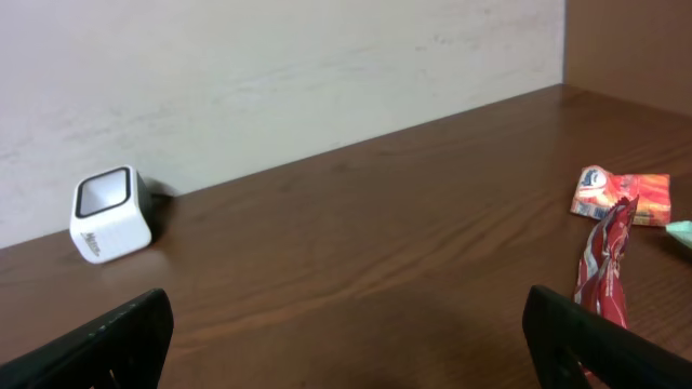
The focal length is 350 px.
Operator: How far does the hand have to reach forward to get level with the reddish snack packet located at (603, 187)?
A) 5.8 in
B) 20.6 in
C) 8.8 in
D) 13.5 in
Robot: C
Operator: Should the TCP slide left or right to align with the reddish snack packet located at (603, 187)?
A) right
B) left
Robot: A
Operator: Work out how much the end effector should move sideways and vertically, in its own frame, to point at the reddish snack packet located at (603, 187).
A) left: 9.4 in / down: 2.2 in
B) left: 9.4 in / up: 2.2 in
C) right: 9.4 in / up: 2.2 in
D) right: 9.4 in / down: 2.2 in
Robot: D
